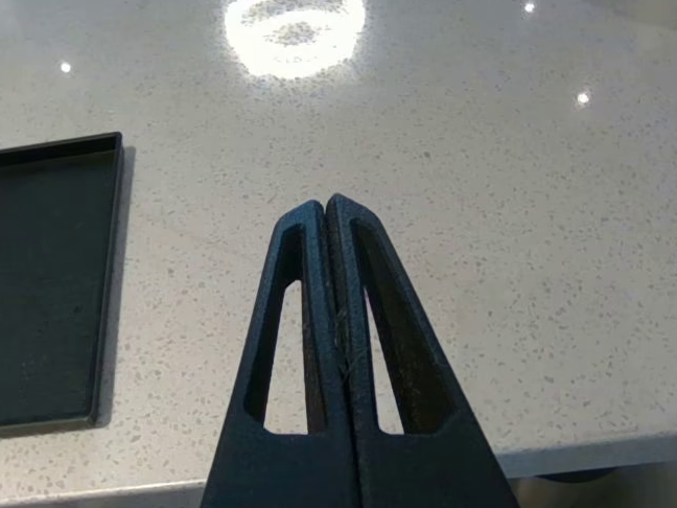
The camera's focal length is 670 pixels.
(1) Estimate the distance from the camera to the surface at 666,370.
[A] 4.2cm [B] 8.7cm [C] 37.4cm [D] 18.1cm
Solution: [C]
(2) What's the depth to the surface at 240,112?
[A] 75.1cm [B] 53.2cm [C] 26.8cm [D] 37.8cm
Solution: [B]
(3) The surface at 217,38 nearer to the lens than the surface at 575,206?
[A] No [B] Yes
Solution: [A]
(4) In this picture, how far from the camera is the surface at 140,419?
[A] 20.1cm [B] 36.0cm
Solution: [B]
